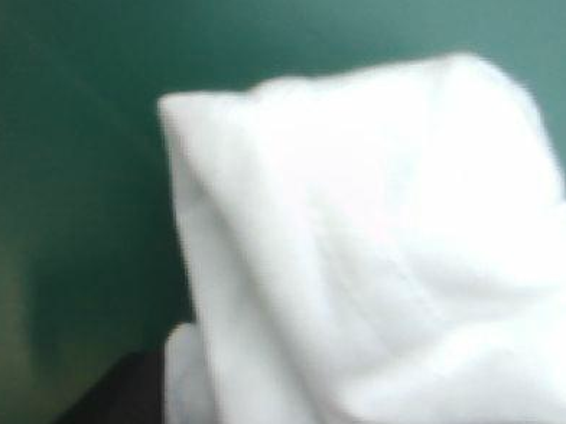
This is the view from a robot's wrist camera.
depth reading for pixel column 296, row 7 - 11.9 centimetres
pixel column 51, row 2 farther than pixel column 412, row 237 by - 2.3 centimetres
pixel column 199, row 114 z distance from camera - 9.9 centimetres
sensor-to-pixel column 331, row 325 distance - 9.7 centimetres
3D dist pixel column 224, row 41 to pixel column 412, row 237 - 4.8 centimetres
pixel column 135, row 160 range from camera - 12.6 centimetres
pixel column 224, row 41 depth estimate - 12.1 centimetres
